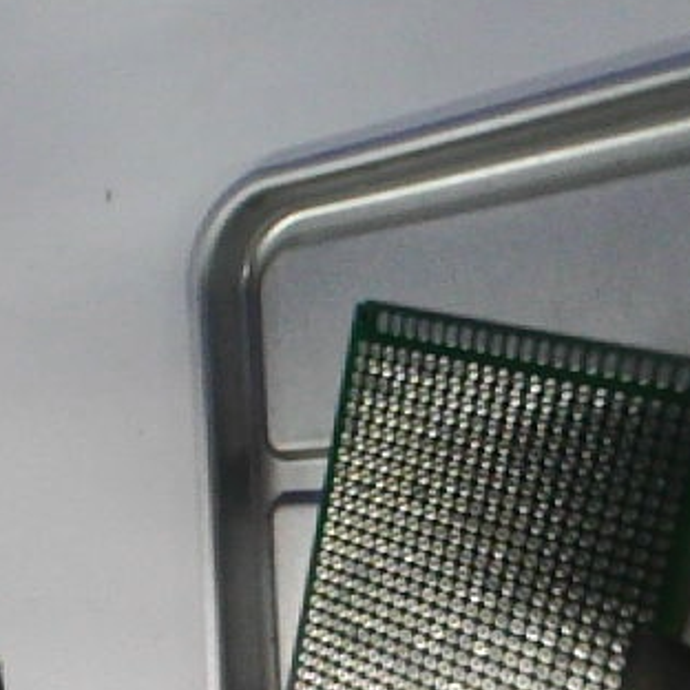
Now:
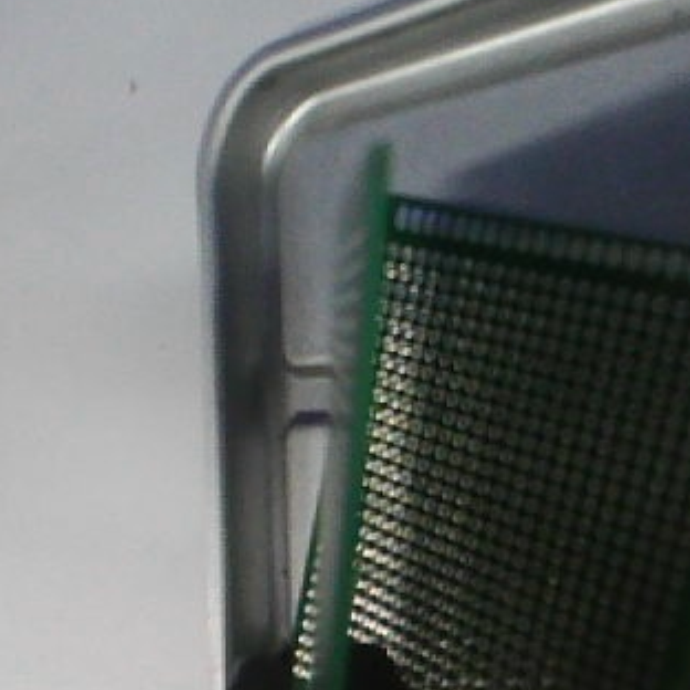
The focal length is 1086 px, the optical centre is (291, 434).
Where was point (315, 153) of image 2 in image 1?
[296, 262]
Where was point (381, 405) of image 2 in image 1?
[367, 485]
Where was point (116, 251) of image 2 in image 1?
[91, 344]
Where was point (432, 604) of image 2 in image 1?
[421, 663]
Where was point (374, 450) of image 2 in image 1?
[362, 525]
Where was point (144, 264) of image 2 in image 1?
[122, 357]
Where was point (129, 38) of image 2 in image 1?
[104, 151]
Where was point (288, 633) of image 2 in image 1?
out of view
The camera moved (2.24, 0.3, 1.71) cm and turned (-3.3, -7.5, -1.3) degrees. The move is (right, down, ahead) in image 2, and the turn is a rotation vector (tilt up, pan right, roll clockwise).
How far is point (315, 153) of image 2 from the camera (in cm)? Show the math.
In image 1: (296, 262)
Lens distortion: small
Without the rotation = (296, 262) rotated by (3.3, 7.5, 1.3) degrees = (445, 197)
Shift in x = 445 - 315 = 130 px
Pixels from centre = 445 - 291 = 154 px
Depth = (focal length × move right - pixels from centre × move ahead) / shift = (1086 × 2.24 - 154 × 1.71) / 130 = (2432.64 - 263.34) / 130 = 2169.3 / 130 = 16.7 cm
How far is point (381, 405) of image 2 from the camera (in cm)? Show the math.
In image 1: (367, 485)
Lens distortion: small
Without the rotation = (367, 485) rotated by (3.3, 7.5, 1.3) degrees = (511, 426)
Shift in x = 511 - 381 = 130 px
Pixels from centre = 511 - 291 = 220 px
Depth = (focal length × move right - pixels from centre × move ahead) / shift = (1086 × 2.24 - 220 × 1.71) / 130 = (2432.64 - 376.2) / 130 = 2056.44 / 130 = 15.8 cm
